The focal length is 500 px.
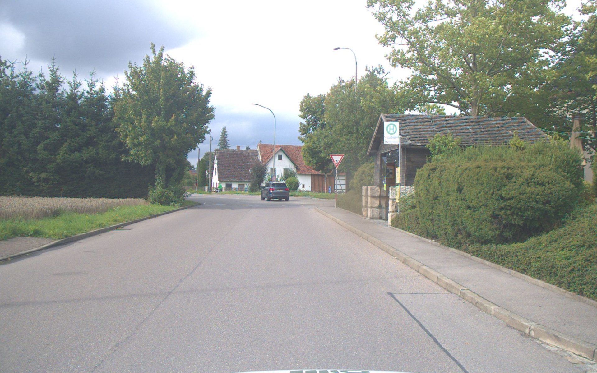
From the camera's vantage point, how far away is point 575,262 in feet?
21.6

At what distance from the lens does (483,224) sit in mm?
9054

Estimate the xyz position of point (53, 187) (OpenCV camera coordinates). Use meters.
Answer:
(-16.78, 0.26, 33.77)

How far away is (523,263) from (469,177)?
2198 mm

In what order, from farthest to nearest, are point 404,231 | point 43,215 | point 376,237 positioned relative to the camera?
point 43,215
point 404,231
point 376,237

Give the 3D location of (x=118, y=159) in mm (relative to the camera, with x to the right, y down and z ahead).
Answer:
(-12680, -1533, 34349)

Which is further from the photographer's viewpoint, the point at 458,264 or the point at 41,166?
the point at 41,166

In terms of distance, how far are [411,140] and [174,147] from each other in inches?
810

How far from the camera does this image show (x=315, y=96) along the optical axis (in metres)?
47.7

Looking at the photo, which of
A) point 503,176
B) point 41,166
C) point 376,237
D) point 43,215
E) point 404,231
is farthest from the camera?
point 41,166

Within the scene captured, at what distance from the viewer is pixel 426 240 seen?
1239cm

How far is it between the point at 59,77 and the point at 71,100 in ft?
5.60

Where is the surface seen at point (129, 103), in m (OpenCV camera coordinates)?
(-11.39, -5.02, 32.87)

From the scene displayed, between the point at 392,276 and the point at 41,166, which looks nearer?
the point at 392,276

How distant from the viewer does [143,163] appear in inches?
1288

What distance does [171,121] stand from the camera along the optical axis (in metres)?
29.9

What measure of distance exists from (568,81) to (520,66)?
136 inches

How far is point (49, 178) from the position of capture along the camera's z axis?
33025 millimetres

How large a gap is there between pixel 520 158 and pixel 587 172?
1.10 m

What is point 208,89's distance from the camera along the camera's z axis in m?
34.2

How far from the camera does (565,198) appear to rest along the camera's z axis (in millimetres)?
7961

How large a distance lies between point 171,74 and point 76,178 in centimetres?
986

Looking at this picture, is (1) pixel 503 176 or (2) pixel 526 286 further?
(1) pixel 503 176
